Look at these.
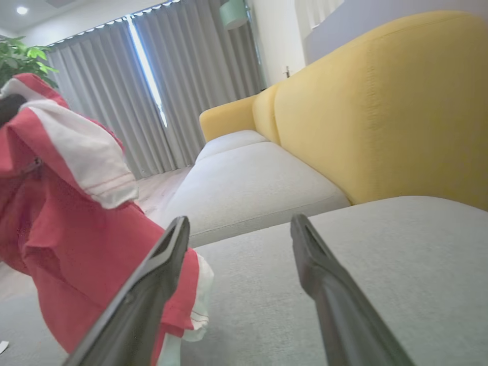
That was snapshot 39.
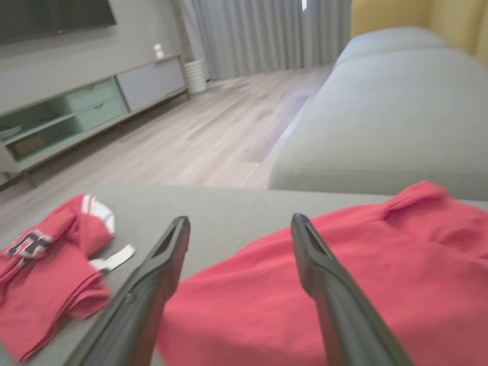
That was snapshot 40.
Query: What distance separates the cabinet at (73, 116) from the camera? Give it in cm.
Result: 186.2 cm
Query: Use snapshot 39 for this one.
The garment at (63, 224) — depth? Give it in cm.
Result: 15.2 cm
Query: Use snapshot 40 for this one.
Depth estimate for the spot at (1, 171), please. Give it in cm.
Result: 166.3 cm
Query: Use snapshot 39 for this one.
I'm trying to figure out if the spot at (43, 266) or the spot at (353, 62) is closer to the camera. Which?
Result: the spot at (43, 266)
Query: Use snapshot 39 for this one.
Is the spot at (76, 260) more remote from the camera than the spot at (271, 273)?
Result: no
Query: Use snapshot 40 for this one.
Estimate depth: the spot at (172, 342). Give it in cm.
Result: 13.6 cm
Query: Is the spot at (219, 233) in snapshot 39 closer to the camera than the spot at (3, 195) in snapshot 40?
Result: yes
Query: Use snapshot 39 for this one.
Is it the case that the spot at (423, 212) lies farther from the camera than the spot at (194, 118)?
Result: no
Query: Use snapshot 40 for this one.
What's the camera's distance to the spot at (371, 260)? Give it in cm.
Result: 19.5 cm
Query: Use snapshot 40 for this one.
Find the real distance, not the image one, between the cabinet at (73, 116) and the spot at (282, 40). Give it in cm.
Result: 256.9 cm
